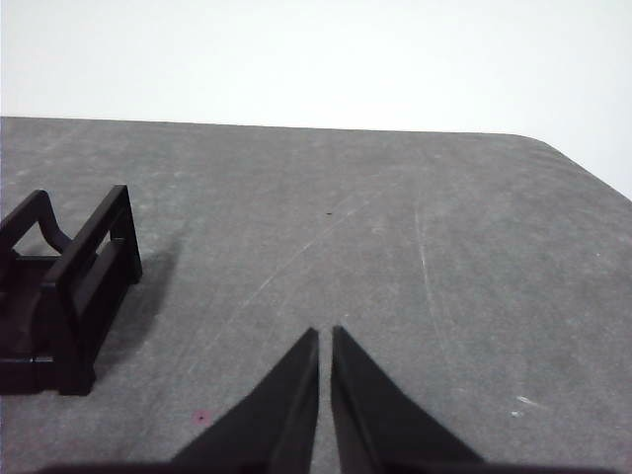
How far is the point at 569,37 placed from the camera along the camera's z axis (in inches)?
26.23

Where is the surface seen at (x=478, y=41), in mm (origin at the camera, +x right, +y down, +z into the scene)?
(229, -288, 665)

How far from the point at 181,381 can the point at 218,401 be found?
0.093 ft

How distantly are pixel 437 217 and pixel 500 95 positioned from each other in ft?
1.122

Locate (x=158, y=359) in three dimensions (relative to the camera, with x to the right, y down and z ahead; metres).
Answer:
(-0.105, 0.079, 0.283)

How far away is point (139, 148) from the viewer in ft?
1.946

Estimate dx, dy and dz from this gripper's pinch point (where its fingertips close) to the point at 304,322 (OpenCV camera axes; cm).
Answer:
(-1.5, 3.3, 19.8)

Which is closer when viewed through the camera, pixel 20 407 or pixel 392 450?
pixel 392 450

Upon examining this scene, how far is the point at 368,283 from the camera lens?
1.202 ft

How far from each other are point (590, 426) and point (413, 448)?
0.827 feet

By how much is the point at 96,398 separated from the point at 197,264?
140mm

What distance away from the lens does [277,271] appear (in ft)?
1.229

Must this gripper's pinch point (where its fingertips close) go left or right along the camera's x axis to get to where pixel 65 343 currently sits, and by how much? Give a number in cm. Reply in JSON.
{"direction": "left", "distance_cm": 13.8}

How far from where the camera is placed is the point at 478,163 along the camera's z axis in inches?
24.93

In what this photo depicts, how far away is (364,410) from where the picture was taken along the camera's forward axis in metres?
0.079

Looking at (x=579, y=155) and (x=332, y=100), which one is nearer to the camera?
(x=332, y=100)

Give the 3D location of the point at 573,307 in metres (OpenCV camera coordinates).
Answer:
(0.199, 0.058, 0.358)

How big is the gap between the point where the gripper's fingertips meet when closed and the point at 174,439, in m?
0.159

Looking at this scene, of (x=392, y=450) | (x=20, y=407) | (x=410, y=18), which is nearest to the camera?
(x=392, y=450)

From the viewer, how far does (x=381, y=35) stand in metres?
0.653

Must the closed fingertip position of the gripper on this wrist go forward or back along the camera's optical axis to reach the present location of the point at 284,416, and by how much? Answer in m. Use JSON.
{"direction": "back", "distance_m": 0.045}

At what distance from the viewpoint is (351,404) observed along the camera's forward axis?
8.5 cm

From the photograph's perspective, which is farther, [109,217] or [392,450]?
[109,217]

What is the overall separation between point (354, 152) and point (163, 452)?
487 millimetres

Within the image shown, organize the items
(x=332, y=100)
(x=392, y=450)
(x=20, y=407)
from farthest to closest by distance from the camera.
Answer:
(x=332, y=100) → (x=20, y=407) → (x=392, y=450)

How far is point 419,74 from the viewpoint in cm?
68.3

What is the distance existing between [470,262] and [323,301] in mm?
150
